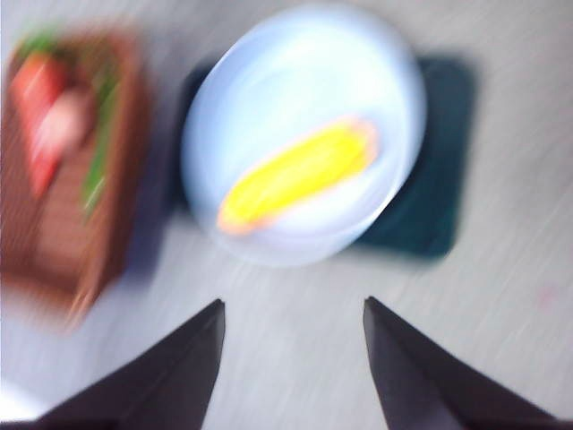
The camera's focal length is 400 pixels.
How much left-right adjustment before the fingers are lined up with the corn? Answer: right: 0.1 in
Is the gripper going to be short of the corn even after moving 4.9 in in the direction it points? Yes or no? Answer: yes
